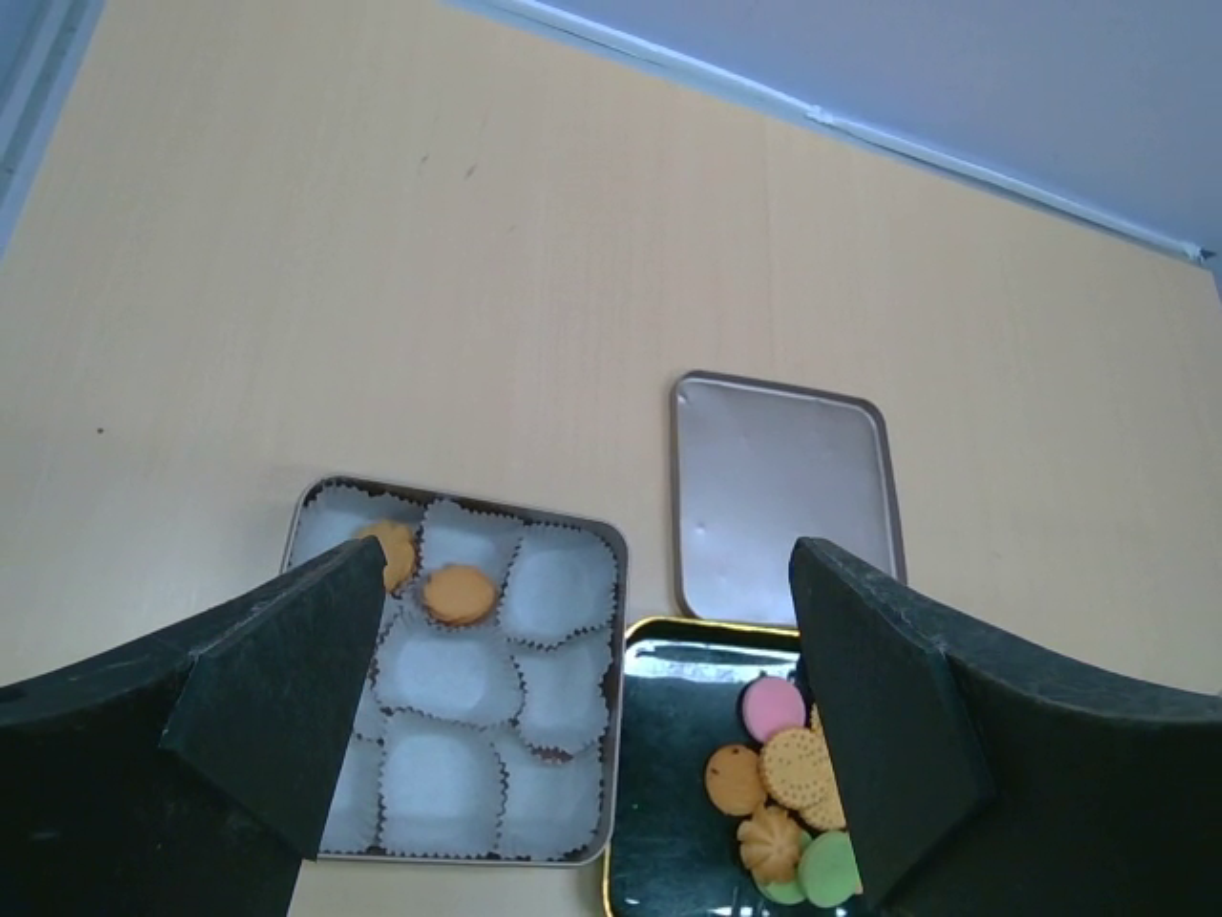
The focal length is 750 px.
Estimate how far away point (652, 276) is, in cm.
56.9
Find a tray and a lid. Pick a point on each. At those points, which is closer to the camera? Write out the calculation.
Tray: at (673, 864), depth ≈ 43.3 cm
Lid: at (778, 463), depth ≈ 55.1 cm
Comparison: 43.3 < 55.1
Answer: tray
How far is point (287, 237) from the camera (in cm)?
47.7
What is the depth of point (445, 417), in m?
0.47
